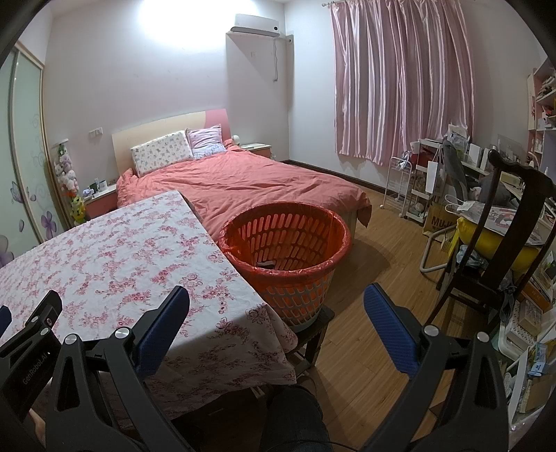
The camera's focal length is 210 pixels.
Q1. I'd like the distance from the camera to the point at column 402, row 287.
A: 0.61m B: 1.13m
A1. B: 1.13m

Q2. Could you estimate how far the point at column 117, row 102 is from the camera?
A: 0.46m B: 0.84m C: 1.54m D: 2.84m
A2. C: 1.54m

Q3. Which of the point at column 136, row 191 and the point at column 207, row 390 is at the greater distance from the camera?
A: the point at column 207, row 390 B: the point at column 136, row 191
A3. B: the point at column 136, row 191

Q4. quick check: the point at column 434, row 170 or the point at column 187, row 352 closer to cam?
A: the point at column 187, row 352 B: the point at column 434, row 170
A4. A: the point at column 187, row 352

Q5. If I'm looking through this camera, how far away is the point at column 225, row 177?
A: 1.59m B: 0.89m
A5. A: 1.59m

Q6. need distance the point at column 402, row 287 to the point at column 187, row 352
A: 4.65m B: 1.29m C: 2.45m D: 0.68m
A6. B: 1.29m

Q7. Between the point at column 207, row 390 and the point at column 434, row 170, what's the distance?
A: 3.95m B: 1.92m
A7. B: 1.92m

